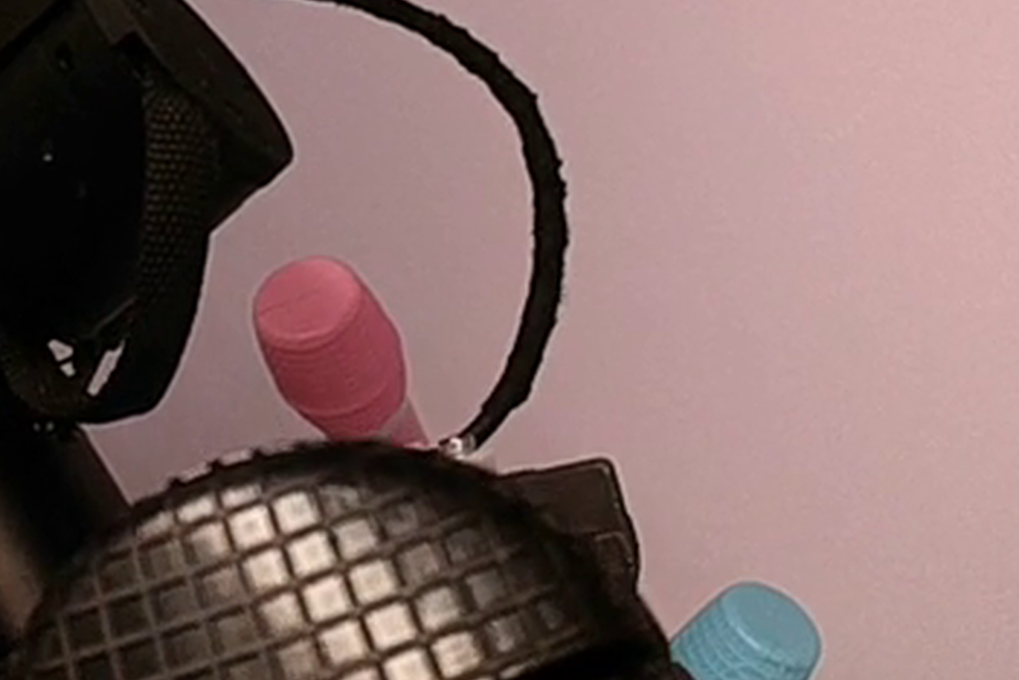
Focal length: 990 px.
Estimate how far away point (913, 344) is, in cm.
52.5
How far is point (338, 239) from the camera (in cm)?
74.4
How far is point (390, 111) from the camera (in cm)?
73.4
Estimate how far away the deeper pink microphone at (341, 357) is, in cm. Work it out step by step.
Actual span ≈ 4.5 cm
Edges: (270, 375), (402, 342)
Span in the image = √((402 − 270)² + (375 − 342)²) = 136 px
Distance = focal length × actual span / span in the image = 990 × 4.5 / 136 = 32.8 cm
